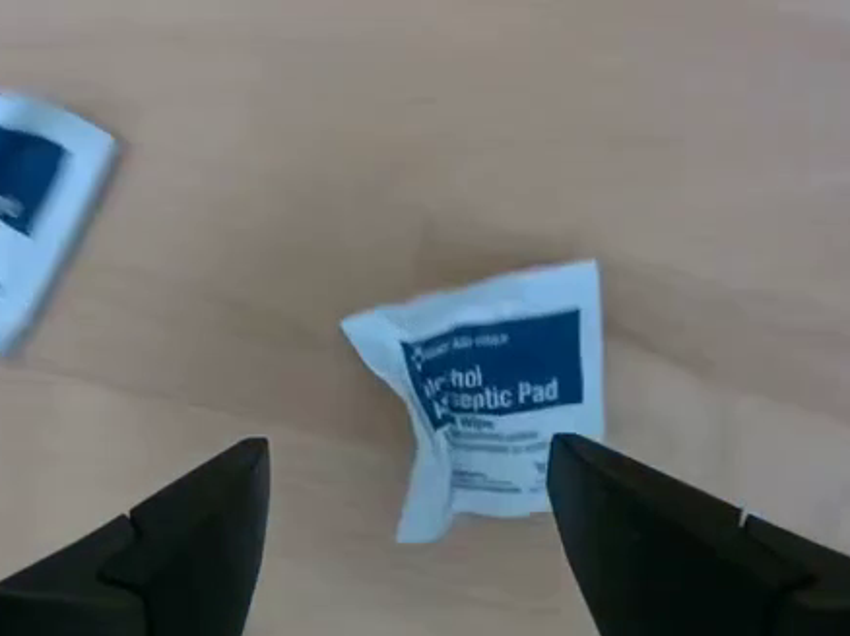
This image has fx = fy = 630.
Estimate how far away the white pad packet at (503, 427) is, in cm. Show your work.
Real span ≈ 4.8 cm
Edge pixels: (467, 285), (526, 514)
Apparent span = √((526 - 467)² + (514 - 285)²) = 236 px
Depth = focal length · real span / apparent span = 630 · 4.8 / 236 = 12.8 cm
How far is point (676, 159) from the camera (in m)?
0.114
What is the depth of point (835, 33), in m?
0.108
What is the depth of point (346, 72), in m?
0.112
